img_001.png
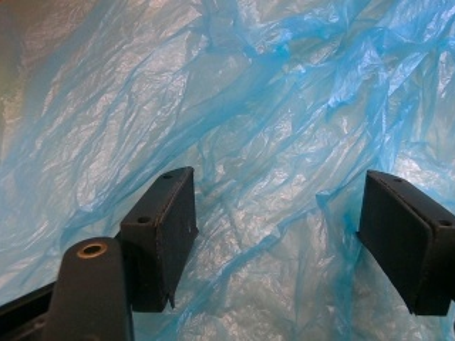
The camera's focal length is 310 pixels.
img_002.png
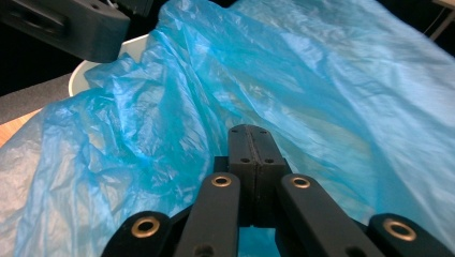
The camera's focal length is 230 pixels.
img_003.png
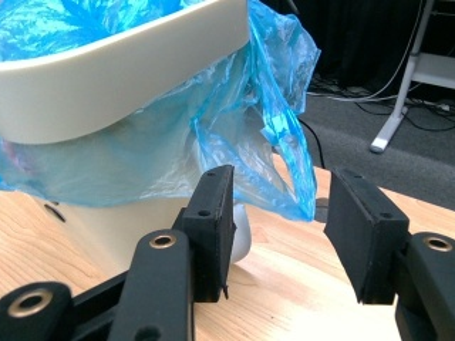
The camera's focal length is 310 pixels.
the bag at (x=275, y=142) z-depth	225mm.
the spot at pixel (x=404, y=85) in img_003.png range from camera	1556mm.
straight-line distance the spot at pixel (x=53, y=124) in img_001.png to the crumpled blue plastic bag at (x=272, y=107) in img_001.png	93mm.
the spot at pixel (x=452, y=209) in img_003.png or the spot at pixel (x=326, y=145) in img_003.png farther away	The spot at pixel (x=326, y=145) in img_003.png.
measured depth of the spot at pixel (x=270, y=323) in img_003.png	330mm.
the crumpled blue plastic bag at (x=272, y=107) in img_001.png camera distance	138mm.
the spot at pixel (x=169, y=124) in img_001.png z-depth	134mm.
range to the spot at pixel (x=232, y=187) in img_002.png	70mm.
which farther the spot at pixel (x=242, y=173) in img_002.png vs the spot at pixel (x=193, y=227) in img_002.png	The spot at pixel (x=242, y=173) in img_002.png.
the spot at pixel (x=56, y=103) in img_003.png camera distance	132mm.
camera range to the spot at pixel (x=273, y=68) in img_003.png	261mm.
